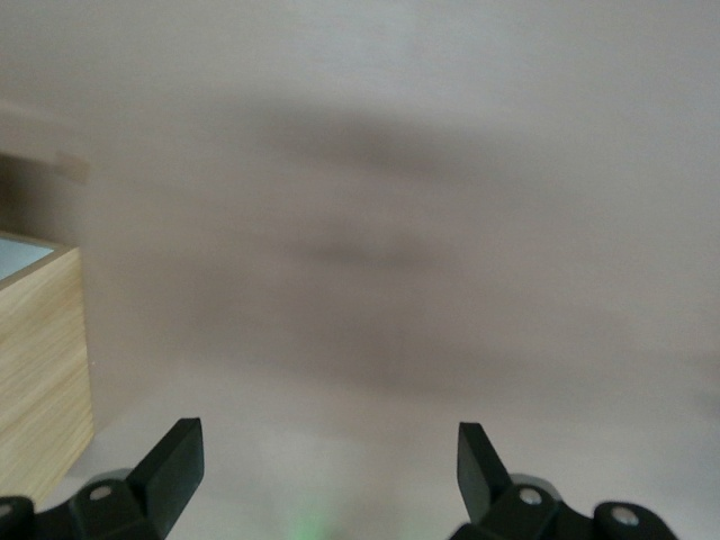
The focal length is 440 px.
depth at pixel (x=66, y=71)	13.7in.
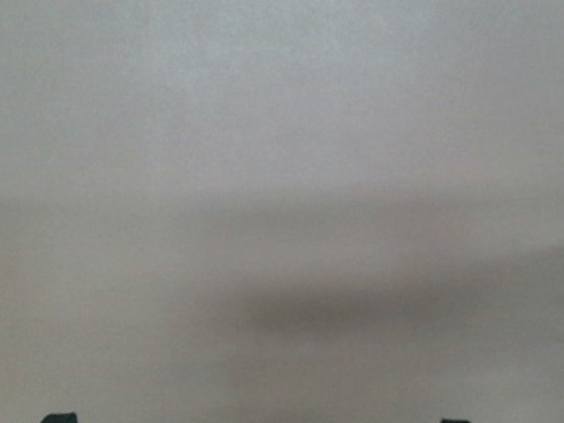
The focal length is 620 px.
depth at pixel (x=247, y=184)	21.6in.
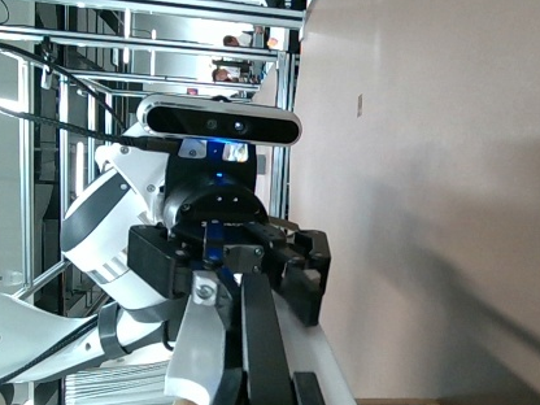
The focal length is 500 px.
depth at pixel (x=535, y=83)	11.2in.
